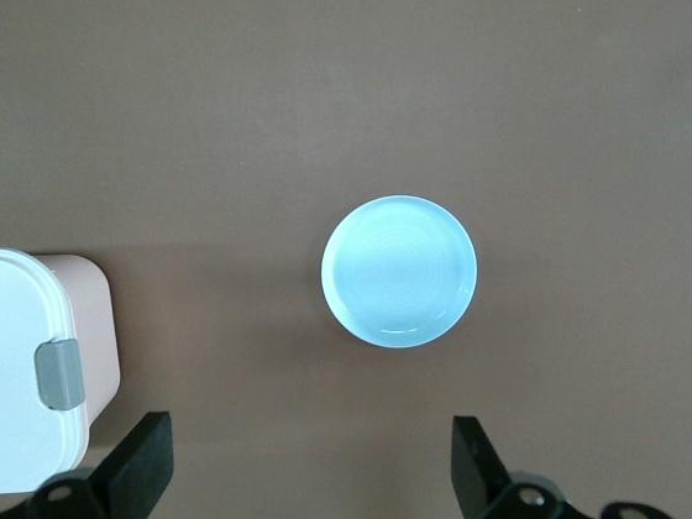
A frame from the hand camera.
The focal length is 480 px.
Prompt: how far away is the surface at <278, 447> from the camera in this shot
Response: Looks like 62.2 centimetres.

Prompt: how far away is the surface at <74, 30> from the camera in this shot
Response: Looks like 54.3 centimetres.

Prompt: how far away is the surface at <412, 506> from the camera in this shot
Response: Looks like 63.4 centimetres.

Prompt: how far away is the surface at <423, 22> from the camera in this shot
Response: Looks like 54.1 centimetres.

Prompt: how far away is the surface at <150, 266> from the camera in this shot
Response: Looks like 58.5 centimetres.

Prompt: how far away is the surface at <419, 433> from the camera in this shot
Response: Looks like 61.9 centimetres.

